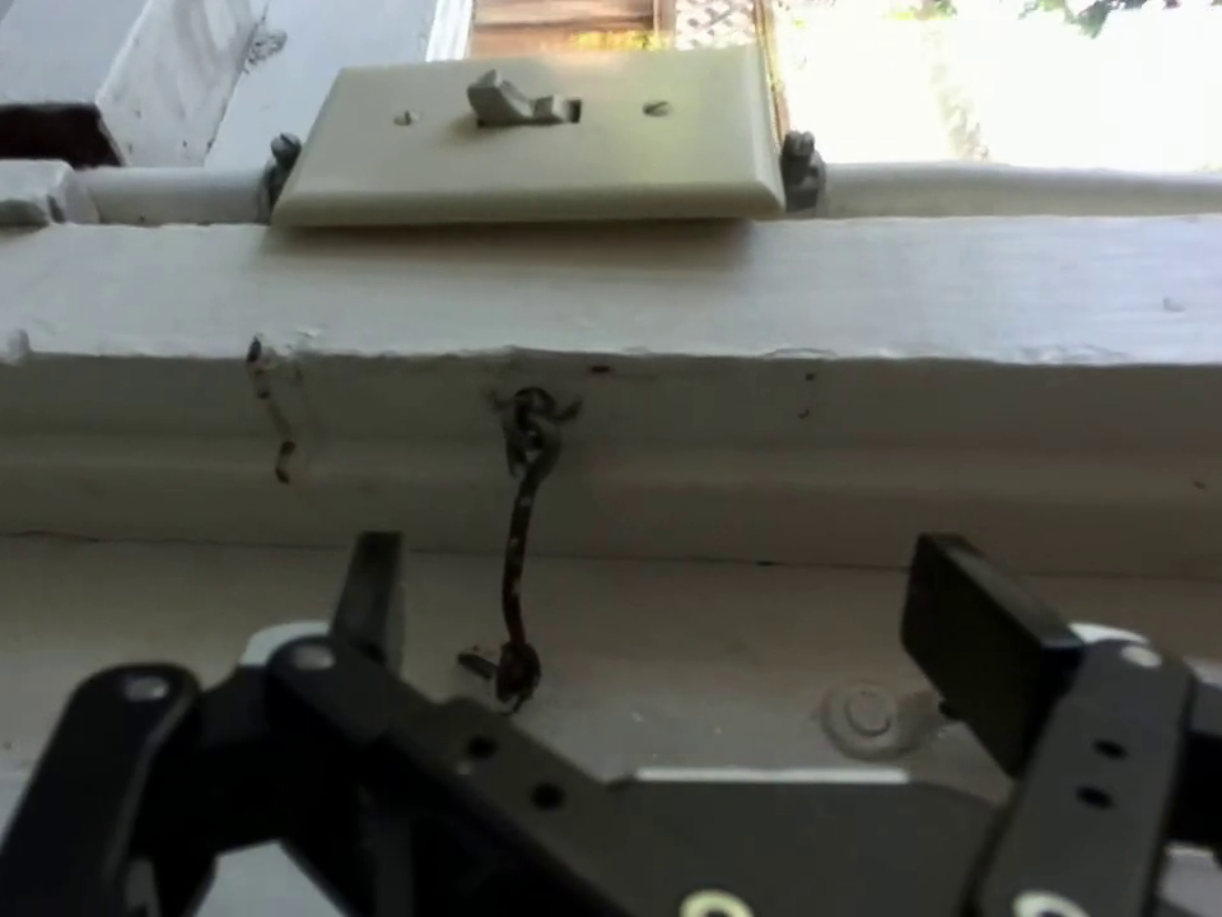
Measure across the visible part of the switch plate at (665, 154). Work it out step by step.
Physical size ≈ 10.9 cm
Edges: (303, 149), (774, 130)
Size in the image = √((774 − 303)² + (149 − 130)²) = 471 px
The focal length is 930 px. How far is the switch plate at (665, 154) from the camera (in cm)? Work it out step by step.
Distance from the camera = focal length × physical size ÷ size in the image = 930 × 10.9 ÷ 471 = 21.5 cm
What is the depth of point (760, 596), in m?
0.220
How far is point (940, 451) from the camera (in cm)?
19.7
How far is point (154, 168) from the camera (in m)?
0.252
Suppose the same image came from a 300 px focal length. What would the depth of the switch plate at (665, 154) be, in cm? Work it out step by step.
Distance from the camera = focal length × physical size ÷ size in the image = 300 × 10.9 ÷ 471 = 6.9 cm
